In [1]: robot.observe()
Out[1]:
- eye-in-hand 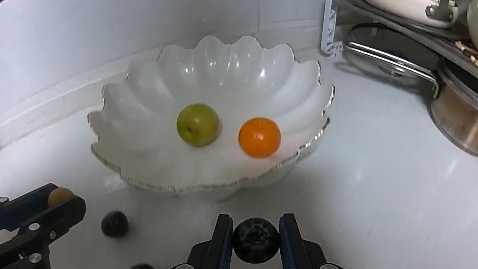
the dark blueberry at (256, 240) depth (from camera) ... 10.7 centimeters
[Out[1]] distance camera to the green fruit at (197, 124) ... 27.0 centimeters
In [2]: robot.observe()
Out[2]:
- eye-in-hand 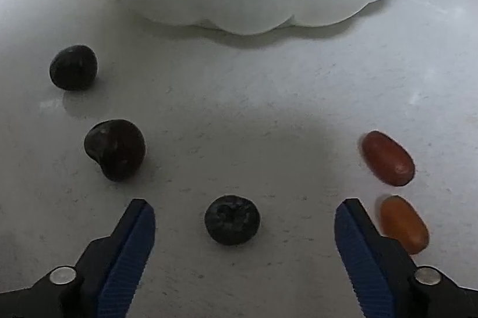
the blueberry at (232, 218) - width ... 2.3 centimeters
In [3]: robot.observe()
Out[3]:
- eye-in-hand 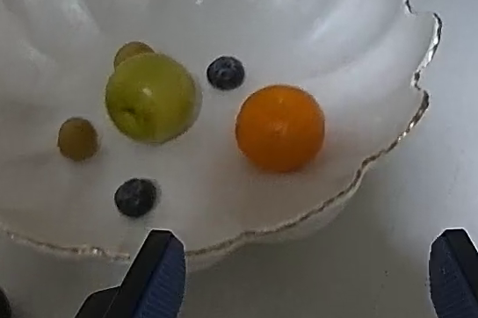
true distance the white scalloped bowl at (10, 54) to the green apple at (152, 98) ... 12.1 centimeters
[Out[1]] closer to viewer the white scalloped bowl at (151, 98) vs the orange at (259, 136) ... The orange
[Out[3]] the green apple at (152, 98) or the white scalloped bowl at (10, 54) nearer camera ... The green apple
